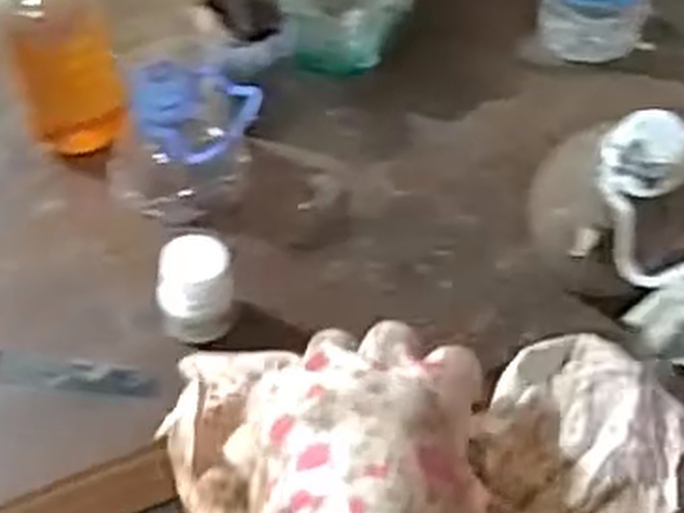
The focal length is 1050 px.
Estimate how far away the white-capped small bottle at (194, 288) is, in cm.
58.4
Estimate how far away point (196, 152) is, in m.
0.609
